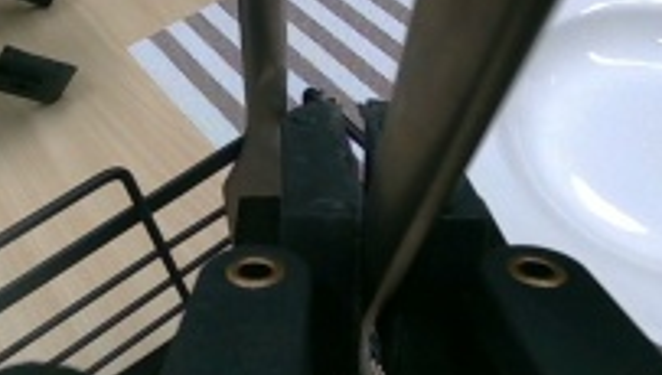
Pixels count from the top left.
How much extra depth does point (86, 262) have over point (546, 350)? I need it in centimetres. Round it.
25 cm.
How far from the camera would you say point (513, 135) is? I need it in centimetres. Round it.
32 cm.
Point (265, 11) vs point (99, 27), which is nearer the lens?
Point (265, 11).
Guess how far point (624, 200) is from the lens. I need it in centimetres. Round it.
31 cm.
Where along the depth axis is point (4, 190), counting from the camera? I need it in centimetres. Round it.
34 cm.
